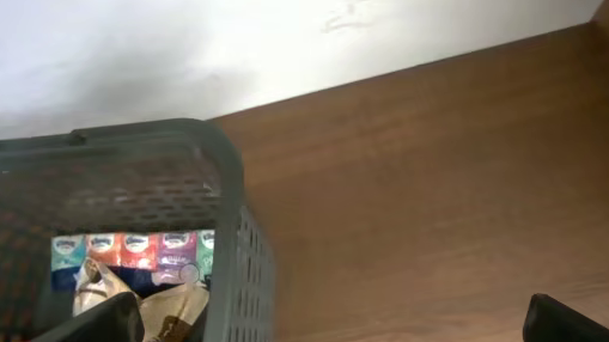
Prompt: Need the left-right offset of the green packet at (202,251) wrt the fingertips.
Response: 17 cm left, approximately.

Prompt: How far forward along the approach axis does the green packet at (202,251) sit relative to the gripper's fingertips?
Response: 34 cm or so.

